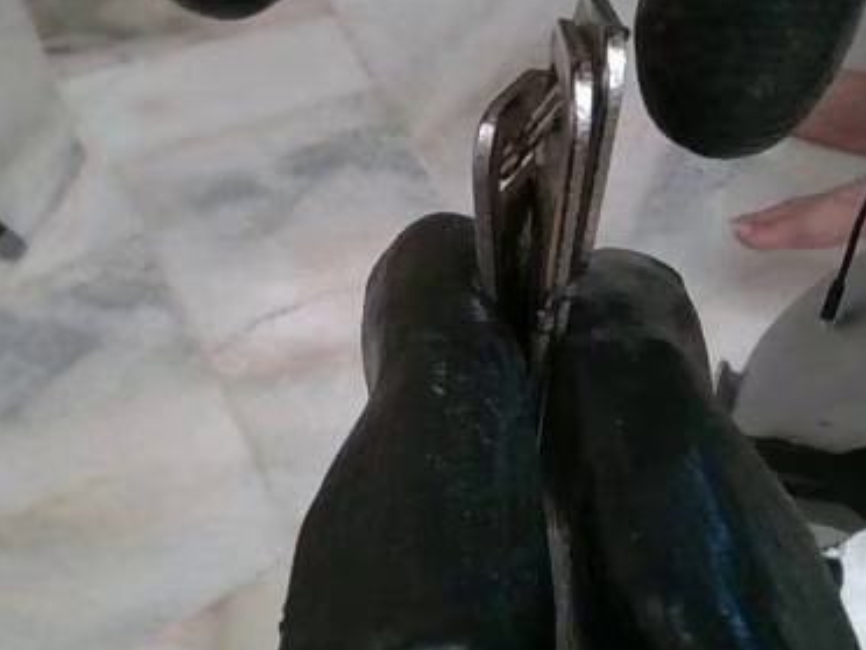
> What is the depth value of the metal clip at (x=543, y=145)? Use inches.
3.2 in
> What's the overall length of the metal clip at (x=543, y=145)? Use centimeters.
2.7 cm
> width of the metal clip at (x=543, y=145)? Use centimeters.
1.2 cm
